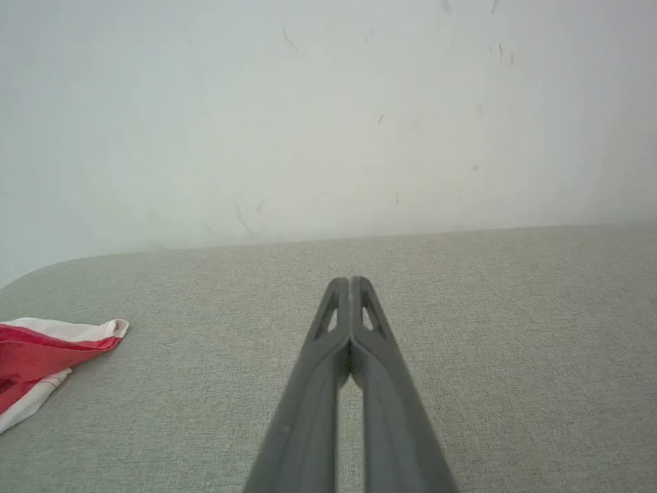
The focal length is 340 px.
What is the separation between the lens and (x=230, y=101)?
1.594 ft

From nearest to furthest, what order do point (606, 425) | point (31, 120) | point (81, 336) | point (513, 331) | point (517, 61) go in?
point (606, 425), point (513, 331), point (81, 336), point (517, 61), point (31, 120)

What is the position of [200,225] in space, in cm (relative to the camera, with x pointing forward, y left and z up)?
(60.6, 21.8, 3.6)

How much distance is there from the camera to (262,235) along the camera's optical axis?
2.009ft

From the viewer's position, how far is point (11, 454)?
23.9 centimetres

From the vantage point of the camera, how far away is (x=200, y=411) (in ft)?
0.80

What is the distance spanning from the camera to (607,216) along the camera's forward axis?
56.6cm

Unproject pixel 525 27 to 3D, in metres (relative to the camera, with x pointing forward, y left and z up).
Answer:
(0.410, -0.260, 0.291)

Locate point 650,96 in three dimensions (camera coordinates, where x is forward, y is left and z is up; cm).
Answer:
(44.7, -48.9, 22.8)

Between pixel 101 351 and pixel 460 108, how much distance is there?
51.1 cm

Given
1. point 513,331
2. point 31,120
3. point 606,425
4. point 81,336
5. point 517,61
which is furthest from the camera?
point 31,120

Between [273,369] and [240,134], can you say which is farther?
[240,134]

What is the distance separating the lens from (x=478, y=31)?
0.42 m

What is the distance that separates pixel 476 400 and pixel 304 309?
0.535 feet

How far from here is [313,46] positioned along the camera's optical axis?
1.443 feet

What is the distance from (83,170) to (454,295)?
58.1 centimetres

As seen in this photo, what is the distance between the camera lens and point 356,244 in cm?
42.8

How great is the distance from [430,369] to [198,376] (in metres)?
0.18

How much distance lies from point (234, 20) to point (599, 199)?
64.4 cm

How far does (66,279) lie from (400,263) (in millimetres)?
404

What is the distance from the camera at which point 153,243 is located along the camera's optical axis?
2.065 ft

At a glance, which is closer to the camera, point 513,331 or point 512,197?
point 513,331

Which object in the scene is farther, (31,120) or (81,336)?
(31,120)
